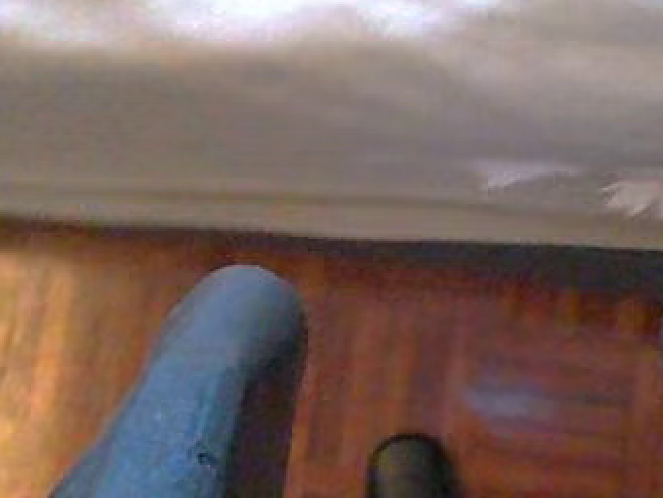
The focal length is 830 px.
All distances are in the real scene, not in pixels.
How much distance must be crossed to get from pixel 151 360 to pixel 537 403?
60.9 centimetres

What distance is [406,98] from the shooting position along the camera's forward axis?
0.937 feet

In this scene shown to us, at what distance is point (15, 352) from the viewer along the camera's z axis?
705 mm

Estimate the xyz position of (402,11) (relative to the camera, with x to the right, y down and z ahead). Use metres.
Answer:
(0.023, -0.074, 0.259)

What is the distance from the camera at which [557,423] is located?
647 millimetres

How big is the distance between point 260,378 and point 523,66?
8.09 inches

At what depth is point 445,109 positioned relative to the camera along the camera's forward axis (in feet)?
0.941

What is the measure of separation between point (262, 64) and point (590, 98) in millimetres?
111

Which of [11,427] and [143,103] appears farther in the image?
[11,427]

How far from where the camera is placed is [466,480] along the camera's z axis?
0.655 metres

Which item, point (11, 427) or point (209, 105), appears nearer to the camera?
point (209, 105)

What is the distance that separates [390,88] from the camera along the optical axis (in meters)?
0.283

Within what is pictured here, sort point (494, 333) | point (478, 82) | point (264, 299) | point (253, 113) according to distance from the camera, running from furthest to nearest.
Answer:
point (494, 333), point (253, 113), point (478, 82), point (264, 299)

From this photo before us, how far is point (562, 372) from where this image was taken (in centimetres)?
64.9

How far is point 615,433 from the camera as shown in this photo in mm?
636

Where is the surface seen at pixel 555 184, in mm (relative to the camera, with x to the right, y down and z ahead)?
(90, -26, 324)

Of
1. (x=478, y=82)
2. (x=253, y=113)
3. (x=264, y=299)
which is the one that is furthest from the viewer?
(x=253, y=113)

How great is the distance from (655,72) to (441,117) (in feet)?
0.249

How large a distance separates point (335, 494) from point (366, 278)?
0.177 meters

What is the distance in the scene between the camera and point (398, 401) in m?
0.668

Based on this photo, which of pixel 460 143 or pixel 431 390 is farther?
pixel 431 390

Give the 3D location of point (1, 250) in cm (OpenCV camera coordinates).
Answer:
(-26.9, 0.2, 71.1)

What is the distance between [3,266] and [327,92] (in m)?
0.501
